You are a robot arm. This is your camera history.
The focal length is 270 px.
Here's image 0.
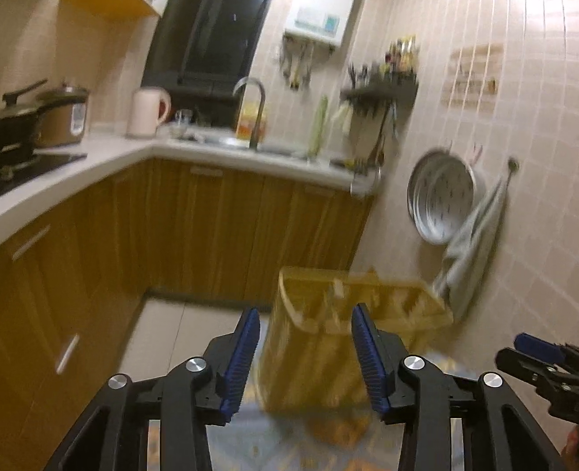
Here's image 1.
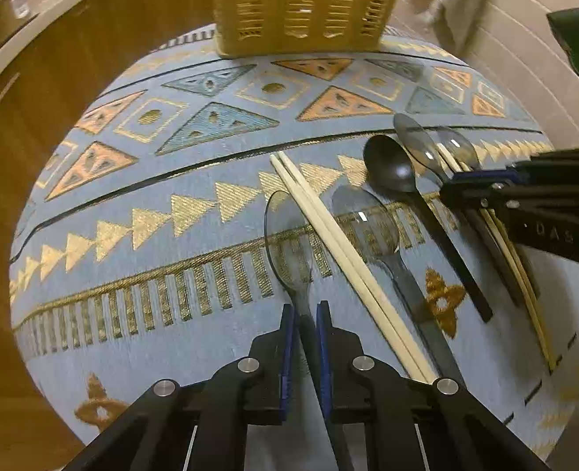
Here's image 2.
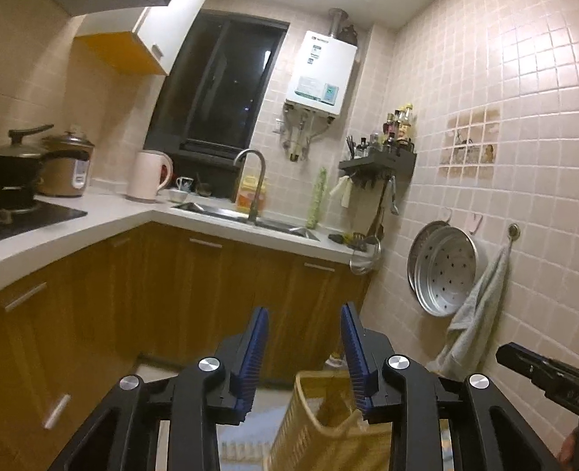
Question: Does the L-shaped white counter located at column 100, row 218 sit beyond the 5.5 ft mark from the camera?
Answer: no

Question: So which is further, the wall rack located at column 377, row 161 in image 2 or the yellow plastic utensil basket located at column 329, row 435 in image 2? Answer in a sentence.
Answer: Of the wall rack located at column 377, row 161 in image 2 and the yellow plastic utensil basket located at column 329, row 435 in image 2, the one sitting further away is the wall rack.

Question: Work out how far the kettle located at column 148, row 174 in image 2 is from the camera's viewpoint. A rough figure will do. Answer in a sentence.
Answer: The kettle located at column 148, row 174 in image 2 has a depth from the camera of 4 ft.

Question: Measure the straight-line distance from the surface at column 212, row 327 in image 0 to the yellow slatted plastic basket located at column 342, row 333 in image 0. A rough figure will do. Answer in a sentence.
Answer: As the crow flies, the surface at column 212, row 327 in image 0 to the yellow slatted plastic basket located at column 342, row 333 in image 0 is 4 ft.

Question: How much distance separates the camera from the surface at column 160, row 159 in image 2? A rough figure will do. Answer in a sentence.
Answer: In camera coordinates, the surface at column 160, row 159 in image 2 has a depth of 4 ft.

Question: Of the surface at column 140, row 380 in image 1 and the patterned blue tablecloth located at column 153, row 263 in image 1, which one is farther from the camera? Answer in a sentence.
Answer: Given the patterned blue tablecloth located at column 153, row 263 in image 1 and the surface at column 140, row 380 in image 1, the farther one from the lens is the patterned blue tablecloth located at column 153, row 263 in image 1.

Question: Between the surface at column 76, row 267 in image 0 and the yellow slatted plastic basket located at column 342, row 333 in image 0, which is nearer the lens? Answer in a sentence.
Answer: Between the yellow slatted plastic basket located at column 342, row 333 in image 0 and the surface at column 76, row 267 in image 0, the one more in the foreground is the yellow slatted plastic basket located at column 342, row 333 in image 0.

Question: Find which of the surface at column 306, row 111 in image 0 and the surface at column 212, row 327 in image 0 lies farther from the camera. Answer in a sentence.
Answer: Of the surface at column 306, row 111 in image 0 and the surface at column 212, row 327 in image 0, the one sitting further away is the surface at column 306, row 111 in image 0.

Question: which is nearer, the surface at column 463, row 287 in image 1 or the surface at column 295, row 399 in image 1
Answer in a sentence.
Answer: When the surface at column 463, row 287 in image 1 and the surface at column 295, row 399 in image 1 are compared by distance to the camera, the closer is the surface at column 295, row 399 in image 1.

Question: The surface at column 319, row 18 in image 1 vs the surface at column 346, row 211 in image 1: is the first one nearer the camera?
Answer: no

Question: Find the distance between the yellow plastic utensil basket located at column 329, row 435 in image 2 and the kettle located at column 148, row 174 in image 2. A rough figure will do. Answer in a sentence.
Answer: The yellow plastic utensil basket located at column 329, row 435 in image 2 and the kettle located at column 148, row 174 in image 2 are 4 ft apart.

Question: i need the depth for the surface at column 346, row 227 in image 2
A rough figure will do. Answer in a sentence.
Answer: The range from the camera to the surface at column 346, row 227 in image 2 is 5 ft.

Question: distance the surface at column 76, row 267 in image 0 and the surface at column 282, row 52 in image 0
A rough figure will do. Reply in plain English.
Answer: Straight-line distance, the surface at column 76, row 267 in image 0 to the surface at column 282, row 52 in image 0: 5 ft.

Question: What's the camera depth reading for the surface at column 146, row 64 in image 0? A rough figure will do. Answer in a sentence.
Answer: The estimated depth of the surface at column 146, row 64 in image 0 from the camera is 4 ft.

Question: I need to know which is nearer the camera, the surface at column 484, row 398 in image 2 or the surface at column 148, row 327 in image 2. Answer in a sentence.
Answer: Of the two, the surface at column 484, row 398 in image 2 and the surface at column 148, row 327 in image 2, the one nearest the camera is the surface at column 484, row 398 in image 2.

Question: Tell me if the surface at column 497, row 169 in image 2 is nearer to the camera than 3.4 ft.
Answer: yes

